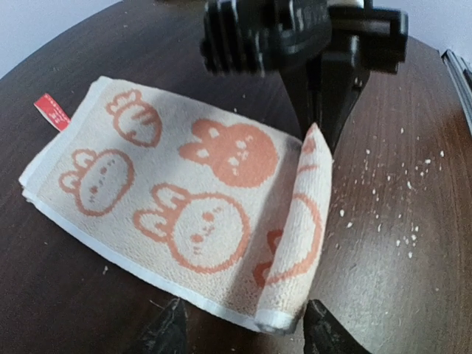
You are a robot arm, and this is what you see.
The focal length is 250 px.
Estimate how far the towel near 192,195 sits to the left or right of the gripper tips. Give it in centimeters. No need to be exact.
left 3 cm
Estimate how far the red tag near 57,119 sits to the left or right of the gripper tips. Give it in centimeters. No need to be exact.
left 16 cm
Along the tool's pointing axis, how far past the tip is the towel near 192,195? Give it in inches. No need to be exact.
approx. 3 in
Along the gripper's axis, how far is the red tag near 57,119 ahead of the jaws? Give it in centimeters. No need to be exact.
approx. 11 cm
